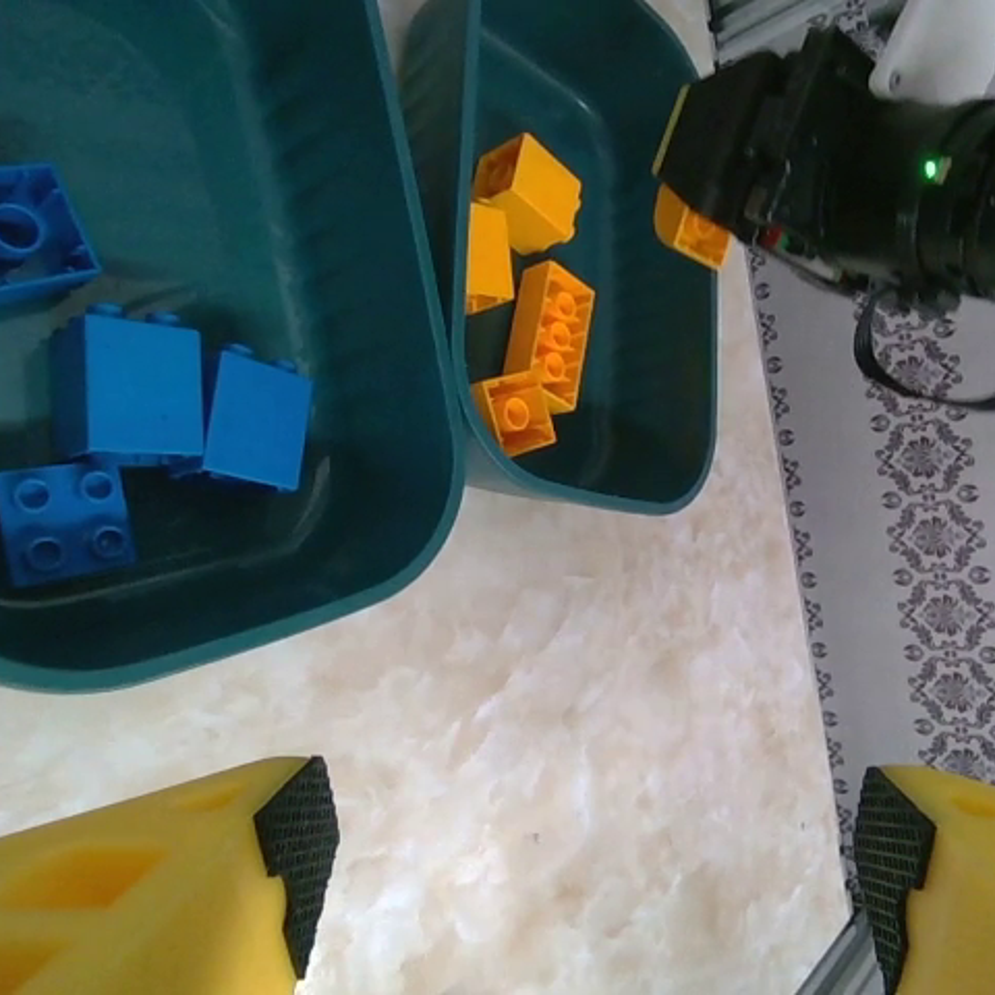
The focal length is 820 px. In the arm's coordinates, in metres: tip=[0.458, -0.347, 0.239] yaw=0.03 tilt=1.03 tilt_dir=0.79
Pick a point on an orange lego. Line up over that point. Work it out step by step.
Orange lego: at (517, 177)
Spot straight below the gripper: (10, 710)
Gap right in the image ≈ 0.151 m
Gap up in the image ≈ 0.222 m
Image right, in the arm's axes = (cos(yaw), sin(yaw)) = (cos(0.03), sin(0.03)) = (1.000, 0.030)
Image up, in the arm's axes = (-sin(yaw), cos(yaw)) = (-0.030, 1.000)
Move = gap right × image right + gap up × image up = 0.151 × (1.000, 0.030) + 0.222 × (-0.030, 1.000) = (0.144, 0.227) m
New position = tip + move = (0.458, -0.347) + (0.144, 0.227) = (0.602, -0.120) m
Length of the move = √(0.144² + 0.227²) = 0.269 m
Lined up before moving (within 0.02 m)? 0.269 ≥ 0.02, so no
